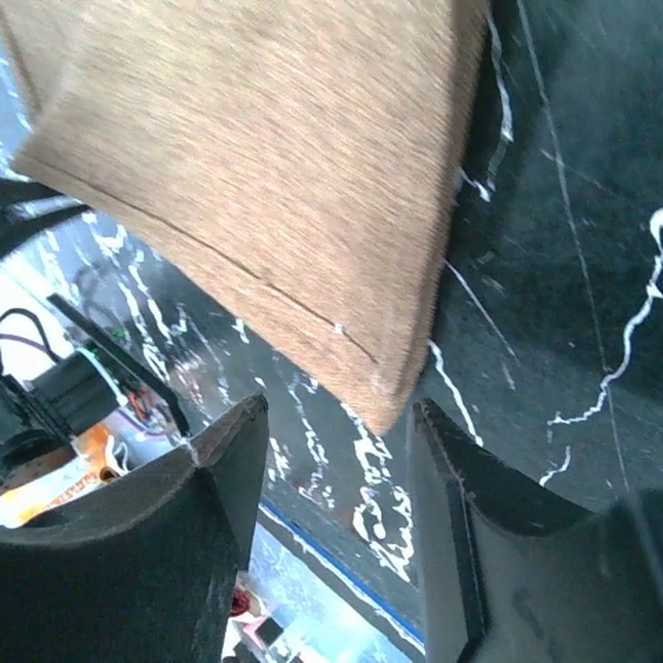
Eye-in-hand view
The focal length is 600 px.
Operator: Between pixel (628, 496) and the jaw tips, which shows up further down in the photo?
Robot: Pixel (628, 496).
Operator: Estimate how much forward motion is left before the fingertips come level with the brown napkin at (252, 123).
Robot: Approximately 7.4 centimeters.
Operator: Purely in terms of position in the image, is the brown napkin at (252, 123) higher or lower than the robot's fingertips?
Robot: Higher.
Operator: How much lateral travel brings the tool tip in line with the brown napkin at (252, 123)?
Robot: Left: 2.3 centimeters.
